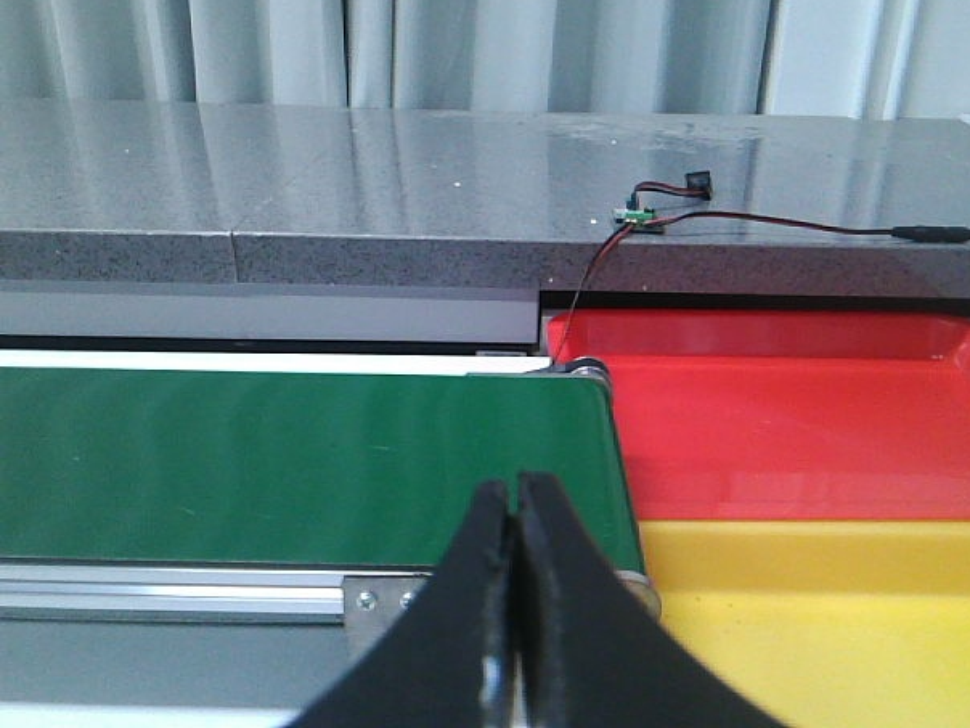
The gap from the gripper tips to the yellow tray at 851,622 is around 0.298 m.
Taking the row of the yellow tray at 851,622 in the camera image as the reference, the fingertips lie above it.
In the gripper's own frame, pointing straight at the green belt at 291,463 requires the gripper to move down.
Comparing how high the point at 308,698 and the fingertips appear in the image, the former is lower.
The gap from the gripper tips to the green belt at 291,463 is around 0.250 m.
